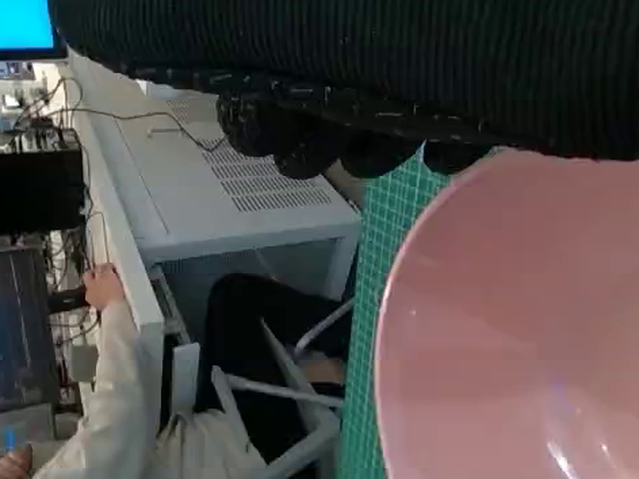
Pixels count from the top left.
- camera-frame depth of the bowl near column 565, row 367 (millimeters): 170
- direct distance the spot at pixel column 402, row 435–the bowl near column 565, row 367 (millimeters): 55
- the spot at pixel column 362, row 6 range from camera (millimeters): 61
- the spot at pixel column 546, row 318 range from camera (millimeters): 167
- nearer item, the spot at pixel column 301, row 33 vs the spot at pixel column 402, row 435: spot at pixel column 301, row 33
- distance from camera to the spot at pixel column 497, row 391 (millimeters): 175
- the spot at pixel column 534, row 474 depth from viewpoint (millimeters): 173
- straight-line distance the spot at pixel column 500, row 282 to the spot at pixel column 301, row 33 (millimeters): 121
